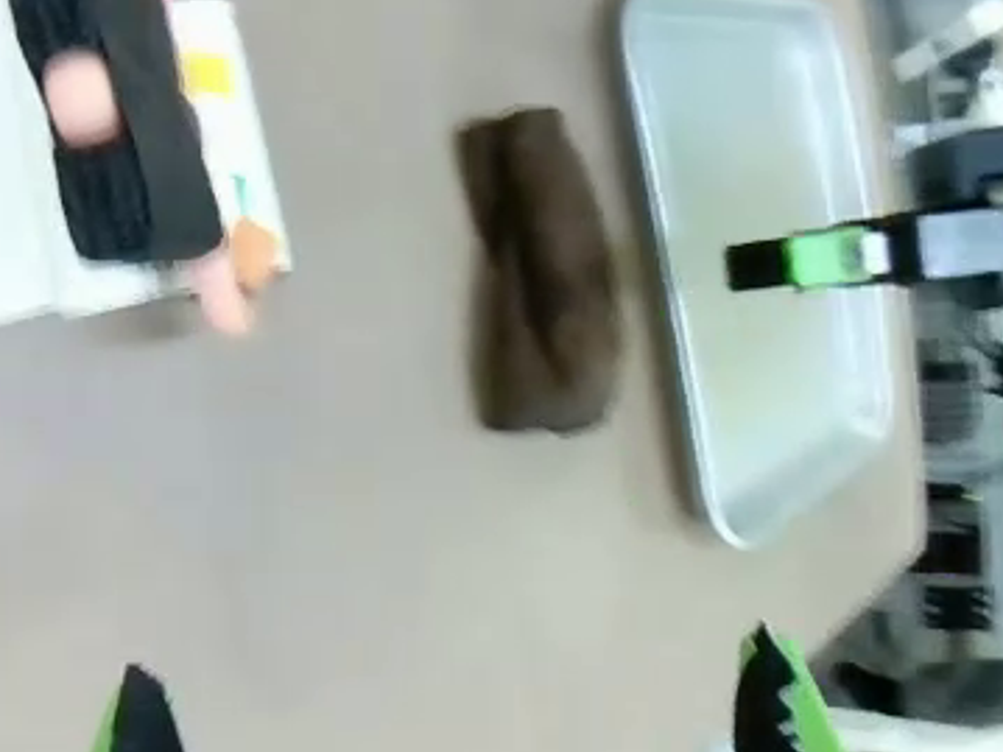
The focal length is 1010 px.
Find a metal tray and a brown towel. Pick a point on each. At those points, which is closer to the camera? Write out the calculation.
Metal tray: at (744, 107), depth: about 68.2 cm
Brown towel: at (551, 308), depth: about 48.5 cm
Compare the depths: 48.5 < 68.2
Answer: brown towel
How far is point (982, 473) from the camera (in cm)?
176.7
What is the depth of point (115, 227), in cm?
20.9
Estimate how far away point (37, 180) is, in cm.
27.0
